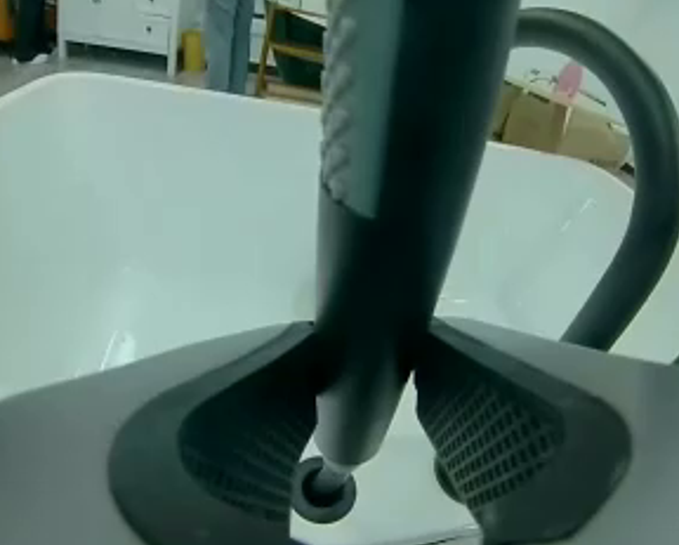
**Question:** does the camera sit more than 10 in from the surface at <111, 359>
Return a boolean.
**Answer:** True

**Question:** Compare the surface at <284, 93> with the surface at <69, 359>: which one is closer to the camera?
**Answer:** surface at <69, 359>

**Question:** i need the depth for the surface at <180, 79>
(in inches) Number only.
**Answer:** 82.1

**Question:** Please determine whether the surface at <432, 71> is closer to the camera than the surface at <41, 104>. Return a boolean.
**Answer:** True

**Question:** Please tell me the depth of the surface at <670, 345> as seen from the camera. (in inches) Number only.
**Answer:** 24.8

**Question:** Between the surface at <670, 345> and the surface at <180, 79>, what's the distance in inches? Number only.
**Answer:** 108.8

